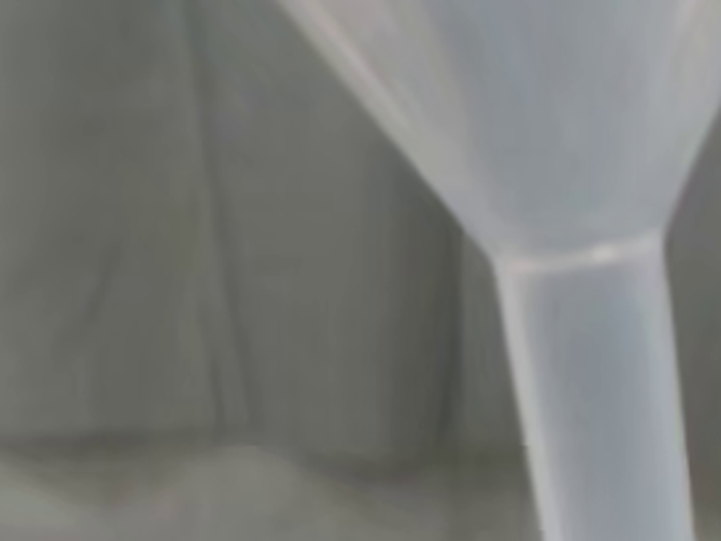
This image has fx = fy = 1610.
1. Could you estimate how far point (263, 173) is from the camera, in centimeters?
117.3 centimeters
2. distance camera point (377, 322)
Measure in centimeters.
116.2 centimeters
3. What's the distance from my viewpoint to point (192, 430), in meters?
1.292 meters
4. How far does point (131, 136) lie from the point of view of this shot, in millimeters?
1215 millimeters
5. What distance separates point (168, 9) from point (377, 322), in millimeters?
265 millimeters
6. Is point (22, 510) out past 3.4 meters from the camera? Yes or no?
No
